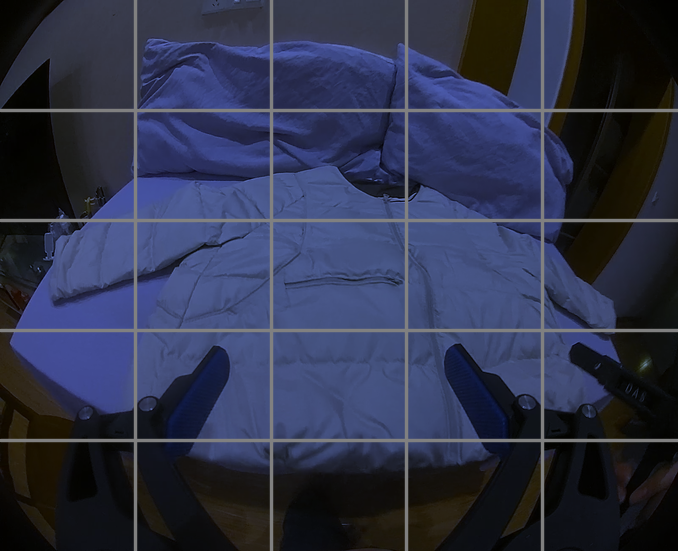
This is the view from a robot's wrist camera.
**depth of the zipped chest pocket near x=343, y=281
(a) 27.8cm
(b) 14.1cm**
a

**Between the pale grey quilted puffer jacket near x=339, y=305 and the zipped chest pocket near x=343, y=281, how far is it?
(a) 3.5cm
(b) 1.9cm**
a

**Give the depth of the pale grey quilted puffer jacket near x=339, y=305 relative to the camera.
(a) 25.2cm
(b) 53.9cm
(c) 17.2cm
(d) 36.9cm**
a

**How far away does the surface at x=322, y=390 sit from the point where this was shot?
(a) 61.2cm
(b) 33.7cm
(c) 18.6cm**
c

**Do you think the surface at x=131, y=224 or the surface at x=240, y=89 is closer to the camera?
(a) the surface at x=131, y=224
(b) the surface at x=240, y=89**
a

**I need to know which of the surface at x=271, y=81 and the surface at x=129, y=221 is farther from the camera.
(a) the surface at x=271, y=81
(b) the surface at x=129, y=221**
a

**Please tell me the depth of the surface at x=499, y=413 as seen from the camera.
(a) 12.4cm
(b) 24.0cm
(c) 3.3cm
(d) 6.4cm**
d

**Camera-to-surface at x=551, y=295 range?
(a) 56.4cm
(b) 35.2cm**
b

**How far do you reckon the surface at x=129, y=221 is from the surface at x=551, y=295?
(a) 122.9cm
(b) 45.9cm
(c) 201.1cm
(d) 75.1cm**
d

